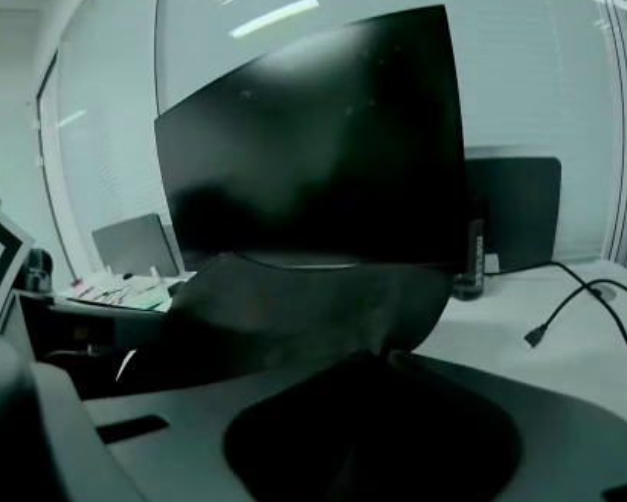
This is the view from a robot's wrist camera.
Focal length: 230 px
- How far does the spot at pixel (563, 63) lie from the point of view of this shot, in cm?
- 20.0 centimeters.
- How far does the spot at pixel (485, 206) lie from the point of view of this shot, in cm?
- 30.3 centimeters.
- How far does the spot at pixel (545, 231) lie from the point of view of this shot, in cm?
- 31.0 centimeters.
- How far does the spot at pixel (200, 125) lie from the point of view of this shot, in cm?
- 39.9 centimeters.
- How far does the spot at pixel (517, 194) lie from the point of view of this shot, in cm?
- 31.3 centimeters.
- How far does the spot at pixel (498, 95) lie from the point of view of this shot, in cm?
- 30.0 centimeters.
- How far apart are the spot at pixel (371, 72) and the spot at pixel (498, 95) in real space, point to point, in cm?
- 30.4 centimeters.
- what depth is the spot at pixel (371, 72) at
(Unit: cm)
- 23.8 centimeters.
